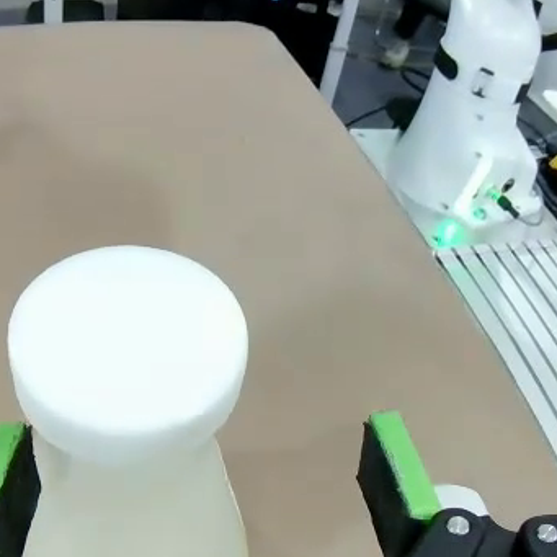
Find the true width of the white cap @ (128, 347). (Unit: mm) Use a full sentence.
The white cap @ (128, 347) measures 50 millimeters across.
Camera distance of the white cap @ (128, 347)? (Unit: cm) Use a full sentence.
From where the picture was taken, the white cap @ (128, 347) is about 12.0 centimeters away.
